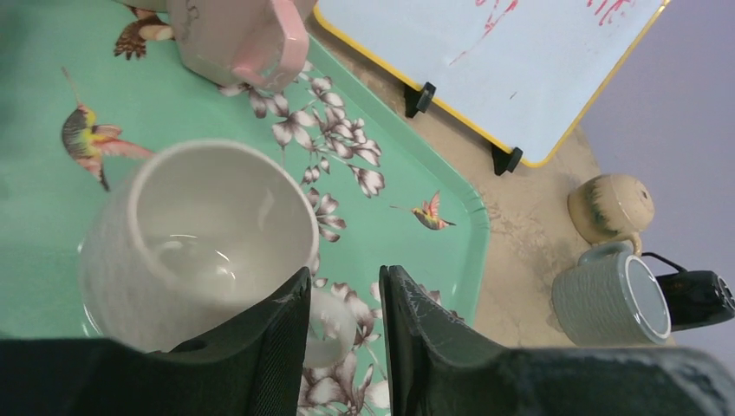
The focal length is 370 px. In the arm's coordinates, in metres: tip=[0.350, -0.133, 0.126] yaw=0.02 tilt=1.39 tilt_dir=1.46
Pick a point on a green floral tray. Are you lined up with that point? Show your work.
Green floral tray: at (368, 169)
Spot straight below the gripper: (258, 326)
Offset right in the picture: about 0.078 m
Offset up in the picture: about 0.147 m
Picture right, in the arm's axes = (cos(yaw), sin(yaw)) = (cos(0.02), sin(0.02)) = (1.000, 0.020)
Picture up, in the arm's axes = (-sin(yaw), cos(yaw)) = (-0.020, 1.000)
Move = offset right * picture right + offset up * picture up = 0.078 * (1.000, 0.020) + 0.147 * (-0.020, 1.000) = (0.075, 0.149) m
New position = tip + move = (0.350, -0.133) + (0.075, 0.149) = (0.425, 0.016) m
Distance to move = sqrt(0.075^2 + 0.149^2) = 0.167 m
Lined up (within 0.02 m)? 0.167 >= 0.02, so no
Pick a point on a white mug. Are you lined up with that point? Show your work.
White mug: at (203, 236)
Spot straight below the gripper: (258, 326)
Offset right in the picture: about -0.045 m
Offset up in the picture: about 0.042 m
Picture right, in the arm's axes = (cos(yaw), sin(yaw)) = (cos(0.02), sin(0.02)) = (1.000, 0.020)
Picture up, in the arm's axes = (-sin(yaw), cos(yaw)) = (-0.020, 1.000)
Move = offset right * picture right + offset up * picture up = -0.045 * (1.000, 0.020) + 0.042 * (-0.020, 1.000) = (-0.046, 0.041) m
New position = tip + move = (0.350, -0.133) + (-0.046, 0.041) = (0.304, -0.092) m
Distance to move = sqrt((-0.046)^2 + 0.041^2) = 0.062 m
Lined up (within 0.02 m)? 0.062 >= 0.02, so no
